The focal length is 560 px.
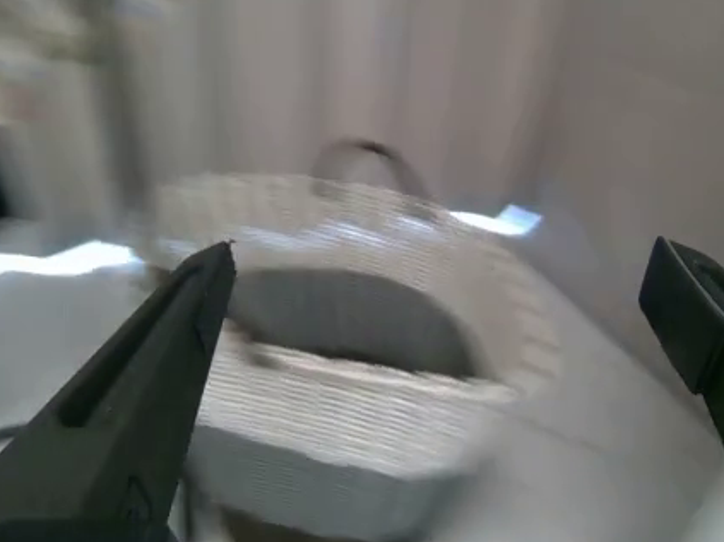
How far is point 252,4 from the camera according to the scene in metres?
1.10

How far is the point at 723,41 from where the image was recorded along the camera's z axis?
37.52 inches

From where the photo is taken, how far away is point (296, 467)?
589mm

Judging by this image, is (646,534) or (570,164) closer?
(646,534)

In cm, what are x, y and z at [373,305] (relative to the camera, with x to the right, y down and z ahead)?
(2.0, 5.0, 84.0)

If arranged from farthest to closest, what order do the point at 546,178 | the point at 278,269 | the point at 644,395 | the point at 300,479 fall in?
the point at 546,178 → the point at 644,395 → the point at 278,269 → the point at 300,479

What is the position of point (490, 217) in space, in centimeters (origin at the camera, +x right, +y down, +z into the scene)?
(39.0, -16.2, 166.6)

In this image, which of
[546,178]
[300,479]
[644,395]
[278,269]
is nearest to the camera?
[300,479]

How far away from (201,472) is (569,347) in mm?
826

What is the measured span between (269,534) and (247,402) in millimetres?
238

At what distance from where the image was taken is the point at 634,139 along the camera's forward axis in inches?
45.52

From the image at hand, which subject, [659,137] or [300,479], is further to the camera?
[659,137]

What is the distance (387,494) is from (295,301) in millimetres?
349

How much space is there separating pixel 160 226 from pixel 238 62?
582 millimetres

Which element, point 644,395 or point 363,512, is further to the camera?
point 644,395

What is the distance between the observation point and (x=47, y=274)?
4.136 feet

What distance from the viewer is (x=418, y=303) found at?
0.80 metres

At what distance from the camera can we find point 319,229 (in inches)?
31.13

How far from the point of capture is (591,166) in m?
1.27

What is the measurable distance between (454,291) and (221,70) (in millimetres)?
742

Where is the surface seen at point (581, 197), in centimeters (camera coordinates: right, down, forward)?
(52.8, -17.8, 131.0)

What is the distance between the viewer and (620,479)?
92.6cm

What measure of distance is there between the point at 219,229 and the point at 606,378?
0.82m
